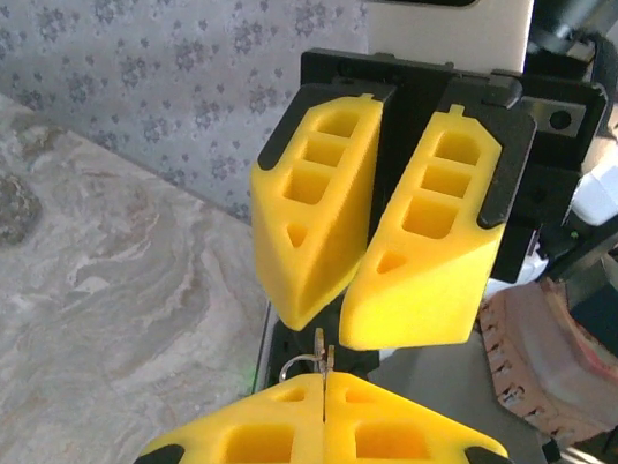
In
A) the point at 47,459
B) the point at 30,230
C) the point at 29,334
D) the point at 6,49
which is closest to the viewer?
the point at 47,459

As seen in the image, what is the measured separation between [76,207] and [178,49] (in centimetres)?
24.5

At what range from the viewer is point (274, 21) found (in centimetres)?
56.8

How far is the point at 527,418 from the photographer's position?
2.346 ft

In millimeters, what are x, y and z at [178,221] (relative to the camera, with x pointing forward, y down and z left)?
(612, -15, 177)

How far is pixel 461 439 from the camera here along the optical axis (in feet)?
0.213

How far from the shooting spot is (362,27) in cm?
56.5

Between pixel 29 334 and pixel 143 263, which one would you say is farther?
pixel 143 263

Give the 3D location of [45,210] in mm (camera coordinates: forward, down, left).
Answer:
(502, -24, 295)

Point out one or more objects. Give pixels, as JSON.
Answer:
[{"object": "small metal key", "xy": [325, 358]}]

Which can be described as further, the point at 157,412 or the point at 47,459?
the point at 157,412

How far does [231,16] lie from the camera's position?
0.569 metres

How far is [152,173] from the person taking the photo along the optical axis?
645 millimetres

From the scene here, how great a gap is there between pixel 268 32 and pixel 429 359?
54.0 cm

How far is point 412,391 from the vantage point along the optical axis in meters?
0.650

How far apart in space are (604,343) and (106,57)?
828mm

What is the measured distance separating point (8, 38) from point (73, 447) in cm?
54.0

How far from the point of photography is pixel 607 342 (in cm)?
67.1
